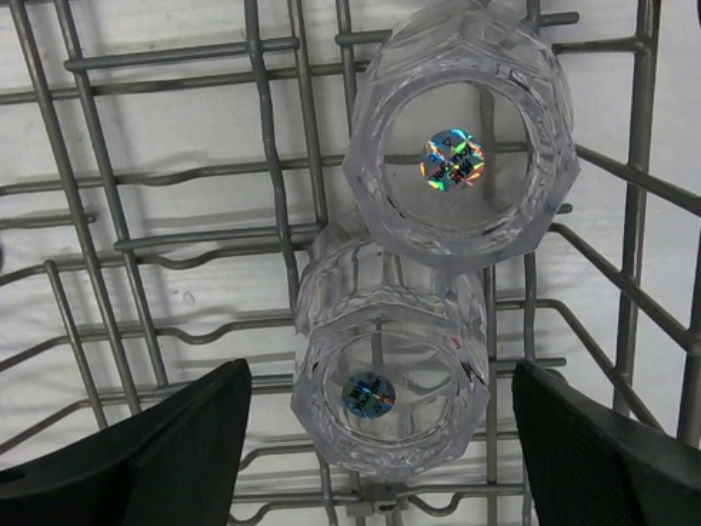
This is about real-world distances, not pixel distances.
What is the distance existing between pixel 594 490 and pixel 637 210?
0.08 m

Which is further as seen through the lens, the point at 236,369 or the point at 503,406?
the point at 503,406

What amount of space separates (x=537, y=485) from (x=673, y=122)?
0.13 m

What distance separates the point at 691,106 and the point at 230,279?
170mm

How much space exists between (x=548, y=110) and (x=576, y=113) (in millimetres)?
85

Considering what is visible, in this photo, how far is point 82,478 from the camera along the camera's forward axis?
7.5 cm

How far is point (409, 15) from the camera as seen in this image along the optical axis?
17.4cm

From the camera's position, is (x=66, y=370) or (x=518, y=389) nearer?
(x=518, y=389)

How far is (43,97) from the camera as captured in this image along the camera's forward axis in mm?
188

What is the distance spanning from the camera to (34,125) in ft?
0.64

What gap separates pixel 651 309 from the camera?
125mm

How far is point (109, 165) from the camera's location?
0.640 ft

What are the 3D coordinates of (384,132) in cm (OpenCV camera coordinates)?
(0.7, -2.6, 11.5)

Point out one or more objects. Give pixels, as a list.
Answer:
- clear faceted glass (464, 67)

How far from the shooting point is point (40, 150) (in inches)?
7.77

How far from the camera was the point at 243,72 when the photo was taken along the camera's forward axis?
0.18 metres

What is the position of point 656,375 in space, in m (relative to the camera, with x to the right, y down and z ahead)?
(0.123, 0.045, 0.216)

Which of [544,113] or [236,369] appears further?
[236,369]
